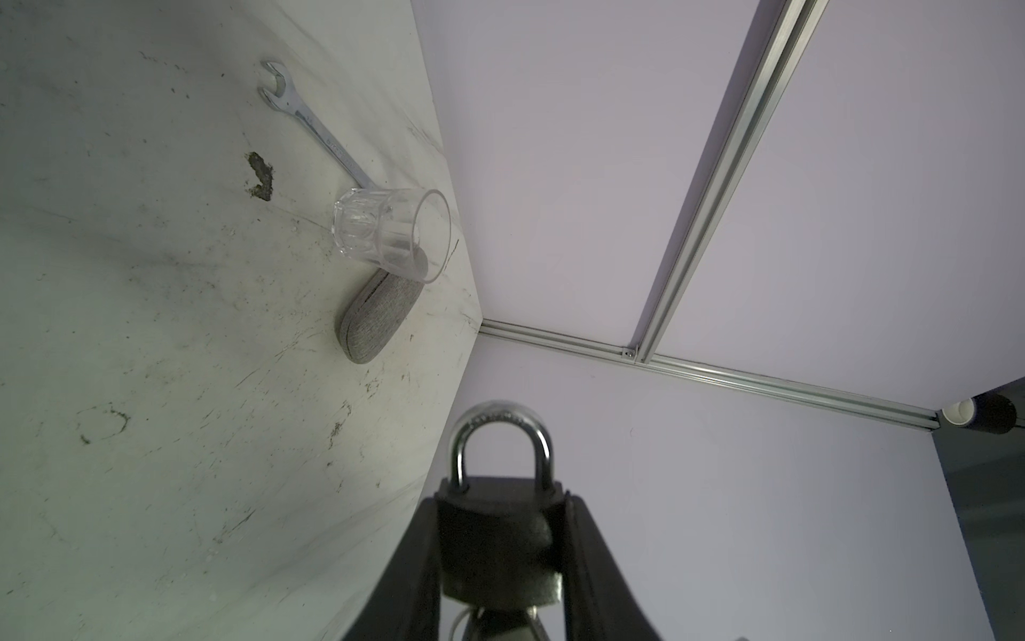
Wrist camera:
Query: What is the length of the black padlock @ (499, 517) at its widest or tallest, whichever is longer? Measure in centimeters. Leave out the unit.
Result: 5.1
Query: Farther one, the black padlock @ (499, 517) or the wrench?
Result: wrench
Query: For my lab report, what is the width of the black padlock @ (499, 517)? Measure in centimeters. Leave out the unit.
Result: 3.1
